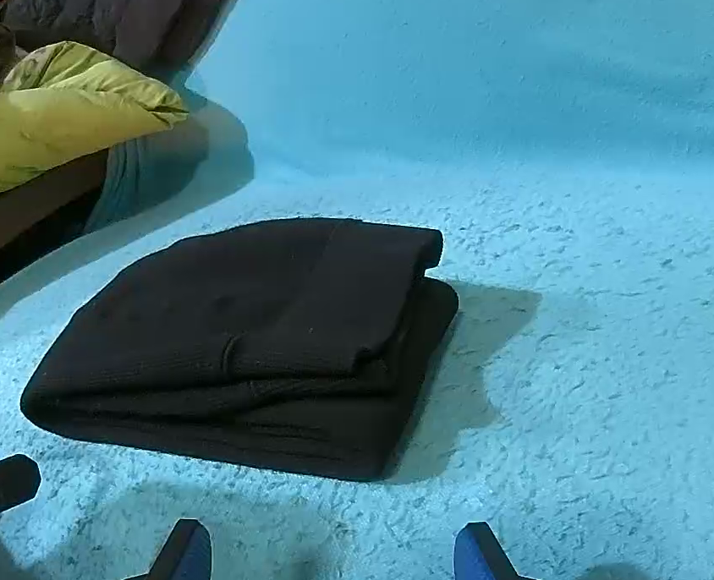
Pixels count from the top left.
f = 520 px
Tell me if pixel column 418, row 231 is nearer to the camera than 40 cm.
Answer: Yep.
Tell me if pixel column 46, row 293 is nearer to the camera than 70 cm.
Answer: Yep.
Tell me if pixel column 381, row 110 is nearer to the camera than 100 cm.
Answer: Yep.
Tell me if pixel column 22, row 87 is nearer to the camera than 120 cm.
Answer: Yep.
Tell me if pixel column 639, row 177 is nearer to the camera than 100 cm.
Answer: Yep.
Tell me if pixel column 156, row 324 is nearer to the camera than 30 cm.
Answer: Yep.
